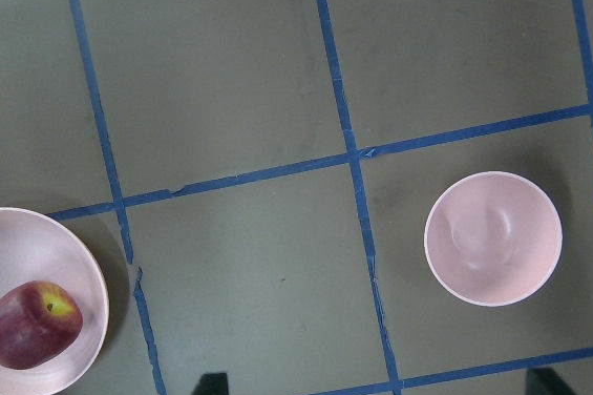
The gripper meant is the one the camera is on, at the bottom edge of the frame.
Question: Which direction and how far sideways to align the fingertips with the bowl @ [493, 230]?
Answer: 5.3 inches right

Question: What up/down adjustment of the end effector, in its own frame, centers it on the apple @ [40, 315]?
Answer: 2.6 inches down

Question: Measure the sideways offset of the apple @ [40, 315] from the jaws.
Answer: 11.0 inches left

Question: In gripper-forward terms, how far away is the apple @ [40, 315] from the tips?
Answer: roughly 10.3 inches

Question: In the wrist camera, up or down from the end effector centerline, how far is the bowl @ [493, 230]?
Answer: 0.1 inches up

